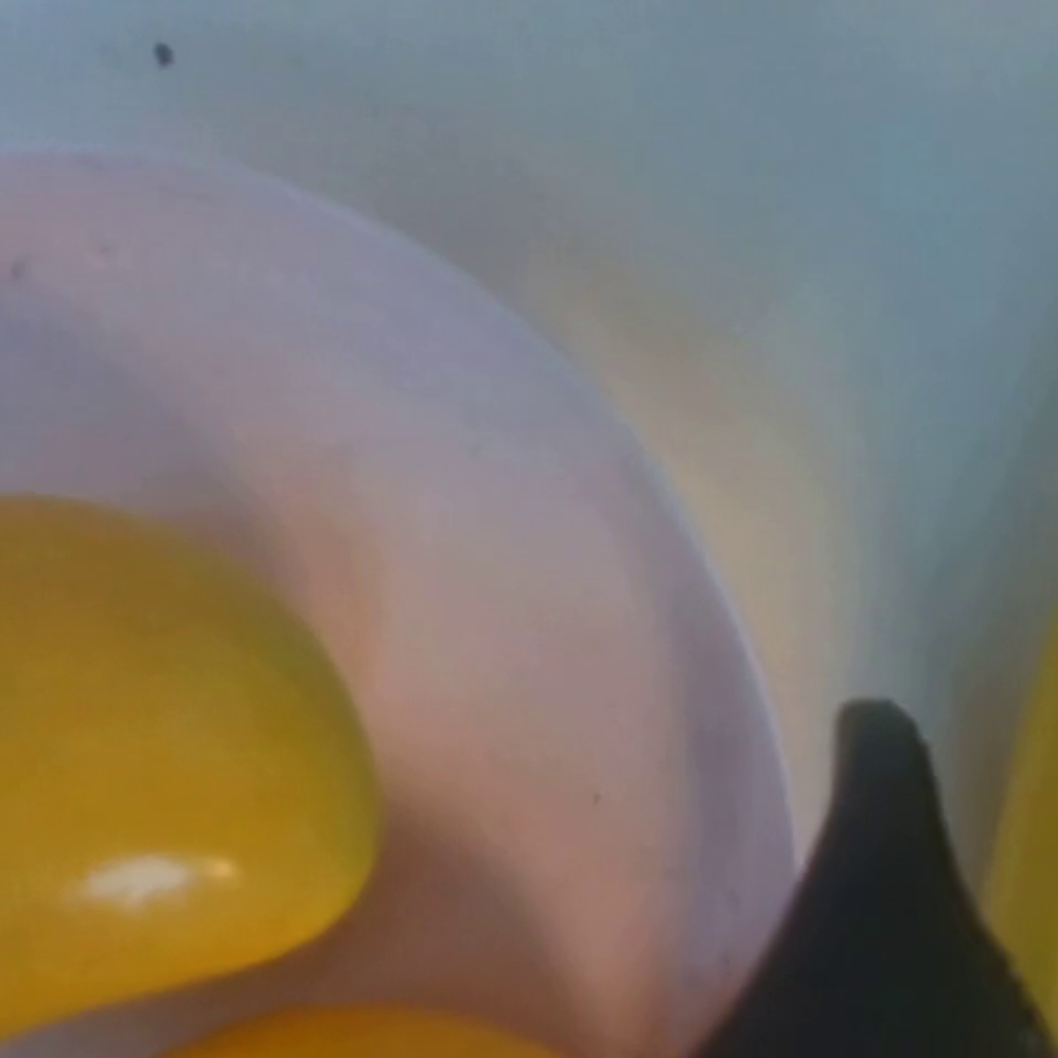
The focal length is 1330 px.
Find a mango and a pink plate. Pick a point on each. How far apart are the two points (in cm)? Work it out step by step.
Mango: pixel (155, 772), depth ~ 15.3 cm
Pink plate: pixel (552, 728), depth ~ 19.2 cm
Offset in the image plane ~ 4.0 cm
Depth offset = 19.2 - 15.3 = 3.9 cm
Distance = sqrt(offset in the image plane**2 + depth offset**2) = sqrt(4.0**2 + 3.9**2) = 5.6 cm
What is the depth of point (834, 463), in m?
0.188
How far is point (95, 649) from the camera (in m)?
0.157
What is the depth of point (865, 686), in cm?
19.1
